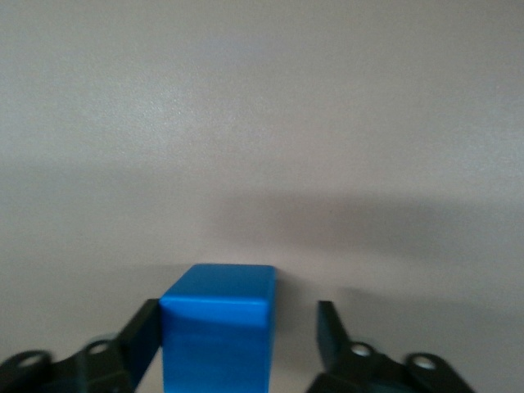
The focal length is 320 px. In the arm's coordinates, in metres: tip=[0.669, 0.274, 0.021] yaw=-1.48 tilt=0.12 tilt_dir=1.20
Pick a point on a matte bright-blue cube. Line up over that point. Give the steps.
Matte bright-blue cube: pixel (218, 327)
Where the gripper would land: (243, 313)
Gap right in the image: about -0.007 m
Gap up in the image: about 0.006 m (measured parallel to the ground, though from here the point appears below the landing spot)
Image right, in the arm's axes = (cos(yaw), sin(yaw)) = (cos(-1.48), sin(-1.48)) = (0.091, -0.996)
Image up, in the arm's axes = (-sin(yaw), cos(yaw)) = (0.996, 0.091)
Move = gap right * image right + gap up * image up = -0.007 * (0.091, -0.996) + 0.006 * (0.996, 0.091) = (0.005, 0.008) m
Target = tip + move = (0.669, 0.274) + (0.005, 0.008) = (0.674, 0.282) m
Distance to move = sqrt(0.005^2 + 0.008^2) = 0.009 m
Lined up already (within 0.02 m)? 0.009 < 0.02, so yes
